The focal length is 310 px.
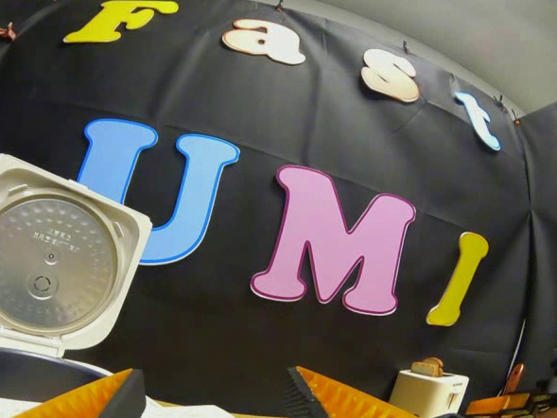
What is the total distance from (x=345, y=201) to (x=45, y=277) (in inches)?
22.74

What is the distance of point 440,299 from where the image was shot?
0.67 meters

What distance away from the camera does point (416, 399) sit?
551 mm

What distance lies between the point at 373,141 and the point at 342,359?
1.924 ft

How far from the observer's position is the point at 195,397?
19.57 inches

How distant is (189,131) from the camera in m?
0.62

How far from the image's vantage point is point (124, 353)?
0.47 meters

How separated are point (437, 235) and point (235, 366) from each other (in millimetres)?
594

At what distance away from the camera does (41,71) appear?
56.3 cm

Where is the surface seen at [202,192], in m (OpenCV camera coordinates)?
(-0.147, -0.038, 0.582)

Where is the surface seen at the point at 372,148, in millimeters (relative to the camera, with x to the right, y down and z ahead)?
(235, -169, 717)

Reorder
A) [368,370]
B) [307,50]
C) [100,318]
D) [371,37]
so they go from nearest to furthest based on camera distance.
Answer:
[100,318] → [368,370] → [307,50] → [371,37]

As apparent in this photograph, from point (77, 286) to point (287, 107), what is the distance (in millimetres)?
621

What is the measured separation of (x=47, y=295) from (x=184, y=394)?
38.3cm

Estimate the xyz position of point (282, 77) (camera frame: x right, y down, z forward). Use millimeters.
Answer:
(26, -399, 744)

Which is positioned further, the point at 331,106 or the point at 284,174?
the point at 331,106

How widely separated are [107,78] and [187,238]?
0.52 metres

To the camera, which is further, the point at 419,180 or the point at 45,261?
the point at 419,180

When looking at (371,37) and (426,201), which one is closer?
(426,201)

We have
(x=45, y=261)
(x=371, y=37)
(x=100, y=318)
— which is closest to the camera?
(x=45, y=261)

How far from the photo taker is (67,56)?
1.983ft

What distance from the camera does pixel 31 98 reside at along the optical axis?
534mm

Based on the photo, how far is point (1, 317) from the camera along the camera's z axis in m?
0.24
